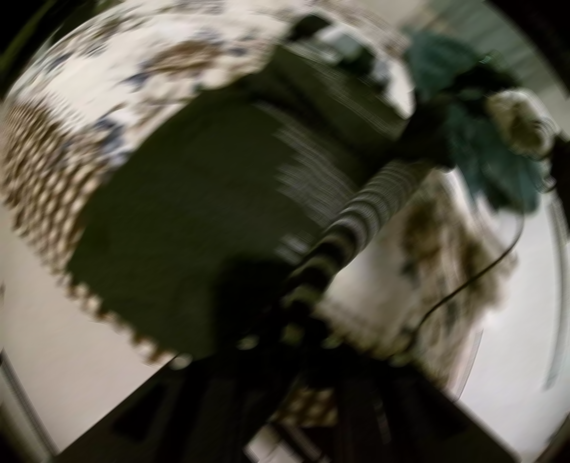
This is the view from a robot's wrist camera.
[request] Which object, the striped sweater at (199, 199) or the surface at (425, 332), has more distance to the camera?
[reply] the surface at (425, 332)
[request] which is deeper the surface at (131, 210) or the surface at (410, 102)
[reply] the surface at (410, 102)
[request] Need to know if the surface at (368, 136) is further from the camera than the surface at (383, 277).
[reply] yes
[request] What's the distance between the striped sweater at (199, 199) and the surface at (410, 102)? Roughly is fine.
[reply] 63 cm
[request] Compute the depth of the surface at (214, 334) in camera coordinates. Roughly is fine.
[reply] 20 cm
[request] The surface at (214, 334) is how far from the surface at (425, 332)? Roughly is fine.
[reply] 35 cm
